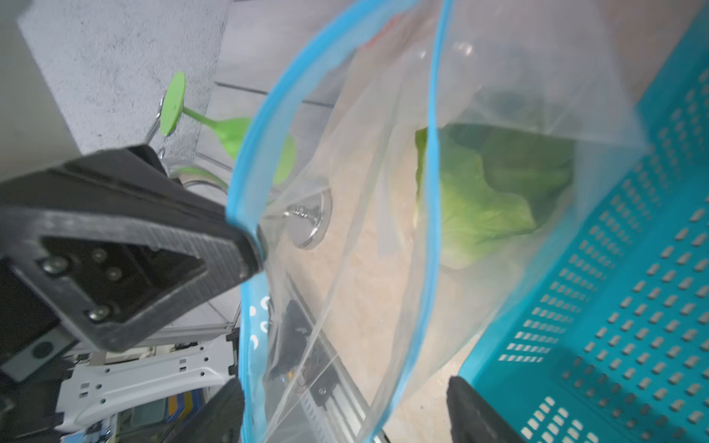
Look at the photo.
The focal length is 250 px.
1. So how far is pixel column 100, row 342 from pixel column 139, row 367? In centimetres, please. Answer in JSON.
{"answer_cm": 32.1}
2. is the camera less than 10 cm away from pixel column 629, row 355
Answer in JSON.
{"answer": false}
3. please estimate depth for pixel column 48, row 409
In centimetres, please. Answer in JSON.
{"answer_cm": 26.4}
4. Which of pixel column 583, row 221 and pixel column 82, row 33 is at the greater distance from the camera? Answer in JSON.
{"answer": "pixel column 82, row 33"}
5. Estimate depth: pixel column 139, row 367. In centimetres, please. Answer in JSON.
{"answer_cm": 31.8}
6. Find the distance between pixel column 100, row 342 and the camera. In centimetres, please. Answer in JSON.
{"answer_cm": 9.5}
7. How far away from the viewer does pixel column 583, row 290 sit? In centimetres, please. Answer in JSON.
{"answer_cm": 20.8}
